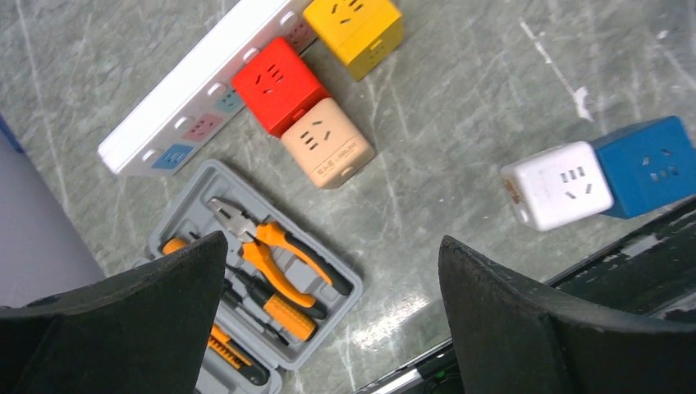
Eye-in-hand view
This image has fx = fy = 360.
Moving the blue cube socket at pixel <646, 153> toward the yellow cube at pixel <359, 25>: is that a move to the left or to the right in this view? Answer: Left
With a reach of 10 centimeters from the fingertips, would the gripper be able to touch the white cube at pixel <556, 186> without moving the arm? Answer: No
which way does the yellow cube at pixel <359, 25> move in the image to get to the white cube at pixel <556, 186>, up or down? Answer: Down
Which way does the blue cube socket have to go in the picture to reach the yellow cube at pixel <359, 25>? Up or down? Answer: Up
